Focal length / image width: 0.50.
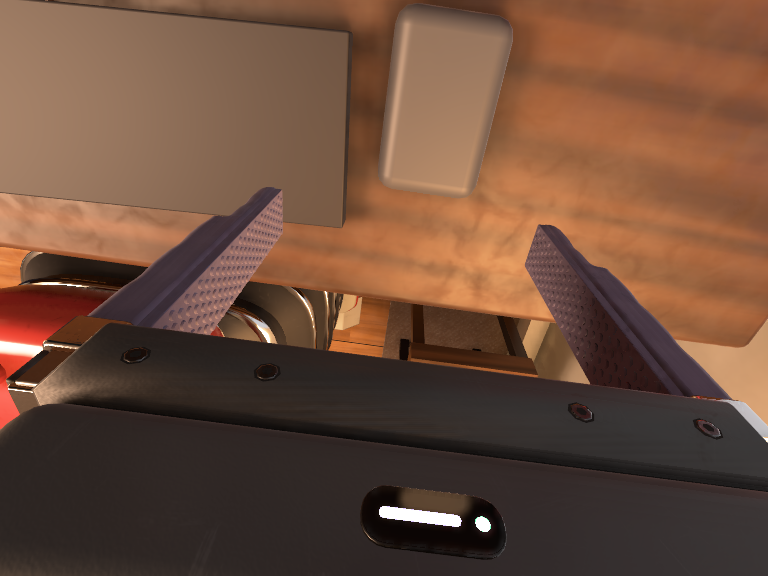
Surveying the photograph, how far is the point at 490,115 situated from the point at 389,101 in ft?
0.269

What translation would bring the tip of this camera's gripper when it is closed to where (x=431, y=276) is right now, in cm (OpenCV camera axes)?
(3.9, 1.8, 22.1)

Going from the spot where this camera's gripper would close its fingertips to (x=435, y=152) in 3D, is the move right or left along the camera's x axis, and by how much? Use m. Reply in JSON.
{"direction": "right", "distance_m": 0.031}

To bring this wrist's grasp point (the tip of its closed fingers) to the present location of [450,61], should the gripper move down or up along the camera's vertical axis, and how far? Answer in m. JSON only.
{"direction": "up", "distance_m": 0.139}

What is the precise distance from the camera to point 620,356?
0.393 feet

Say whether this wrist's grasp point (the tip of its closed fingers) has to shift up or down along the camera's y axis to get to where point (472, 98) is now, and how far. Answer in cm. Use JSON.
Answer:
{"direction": "up", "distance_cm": 11.7}

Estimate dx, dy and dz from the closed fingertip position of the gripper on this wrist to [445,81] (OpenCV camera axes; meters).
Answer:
(0.035, -0.128, 0.099)

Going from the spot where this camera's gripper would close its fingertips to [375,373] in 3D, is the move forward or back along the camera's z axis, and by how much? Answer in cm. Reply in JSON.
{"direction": "back", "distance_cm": 12.9}

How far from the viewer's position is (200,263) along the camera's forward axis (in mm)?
126

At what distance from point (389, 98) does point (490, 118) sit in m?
0.083

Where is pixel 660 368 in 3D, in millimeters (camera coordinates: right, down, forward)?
(75, 22, 108)

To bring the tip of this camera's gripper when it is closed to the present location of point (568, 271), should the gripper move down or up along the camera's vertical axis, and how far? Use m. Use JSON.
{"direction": "down", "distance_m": 0.024}

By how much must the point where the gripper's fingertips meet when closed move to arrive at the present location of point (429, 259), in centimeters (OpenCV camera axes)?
(3.5, 0.1, 21.0)

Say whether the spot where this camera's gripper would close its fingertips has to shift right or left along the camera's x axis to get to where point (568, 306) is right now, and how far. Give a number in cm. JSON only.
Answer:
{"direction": "right", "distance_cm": 6.0}

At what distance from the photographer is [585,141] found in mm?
349

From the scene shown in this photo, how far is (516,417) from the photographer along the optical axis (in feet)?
0.233

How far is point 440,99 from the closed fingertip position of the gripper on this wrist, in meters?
0.161

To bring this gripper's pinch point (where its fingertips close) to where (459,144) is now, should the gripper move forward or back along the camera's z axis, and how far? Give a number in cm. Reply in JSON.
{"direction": "forward", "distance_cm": 12.2}

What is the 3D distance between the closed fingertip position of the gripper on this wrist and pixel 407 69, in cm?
16.7

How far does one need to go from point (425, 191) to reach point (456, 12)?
0.132 m
